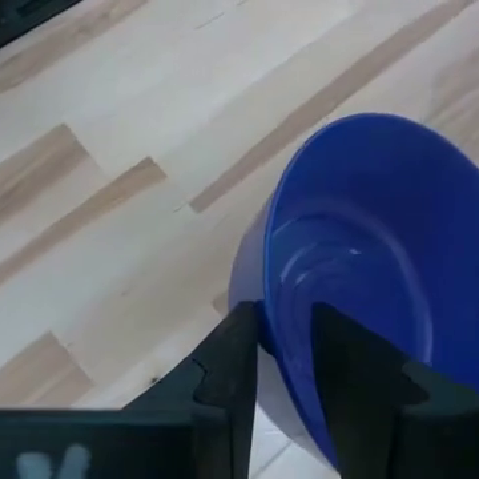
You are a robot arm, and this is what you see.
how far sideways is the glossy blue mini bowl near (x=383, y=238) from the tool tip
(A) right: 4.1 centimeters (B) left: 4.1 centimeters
(A)

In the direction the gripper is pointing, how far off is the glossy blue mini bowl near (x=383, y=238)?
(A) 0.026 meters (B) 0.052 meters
(B)

